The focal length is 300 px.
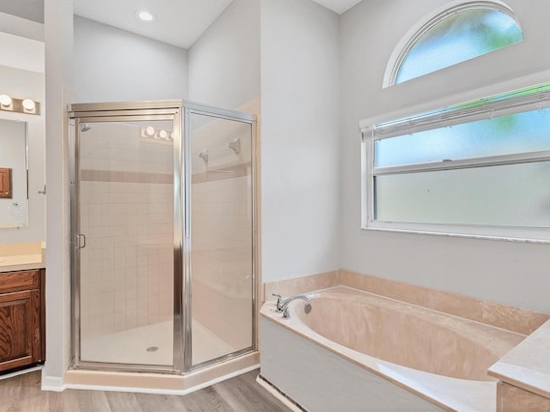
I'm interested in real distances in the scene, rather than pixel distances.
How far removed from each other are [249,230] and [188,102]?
1055 millimetres

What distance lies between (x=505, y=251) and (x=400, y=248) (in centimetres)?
66

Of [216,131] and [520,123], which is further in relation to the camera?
[216,131]

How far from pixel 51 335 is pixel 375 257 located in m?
2.46

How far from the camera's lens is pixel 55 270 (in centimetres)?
200

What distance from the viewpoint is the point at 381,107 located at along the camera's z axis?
2.46 m

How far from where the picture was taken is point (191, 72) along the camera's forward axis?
338cm

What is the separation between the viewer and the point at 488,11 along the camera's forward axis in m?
2.00

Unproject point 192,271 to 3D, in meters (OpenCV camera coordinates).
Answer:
(-0.60, 0.47, 2.13)

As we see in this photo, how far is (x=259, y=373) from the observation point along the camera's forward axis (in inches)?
85.3

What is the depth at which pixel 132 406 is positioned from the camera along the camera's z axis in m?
1.81

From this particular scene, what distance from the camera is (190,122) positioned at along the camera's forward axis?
6.95 feet

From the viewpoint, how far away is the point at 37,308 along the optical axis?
2197 mm

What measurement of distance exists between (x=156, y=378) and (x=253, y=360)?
712mm

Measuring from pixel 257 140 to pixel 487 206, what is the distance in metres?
1.64

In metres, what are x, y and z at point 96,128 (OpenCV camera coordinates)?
(-1.29, -0.56, 2.12)

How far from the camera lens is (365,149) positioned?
262cm

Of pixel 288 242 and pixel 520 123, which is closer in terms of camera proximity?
pixel 520 123

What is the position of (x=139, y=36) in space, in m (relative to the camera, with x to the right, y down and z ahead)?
(-1.43, -1.79, 3.11)

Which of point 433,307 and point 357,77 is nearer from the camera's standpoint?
point 433,307

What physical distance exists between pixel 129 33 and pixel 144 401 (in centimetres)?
332
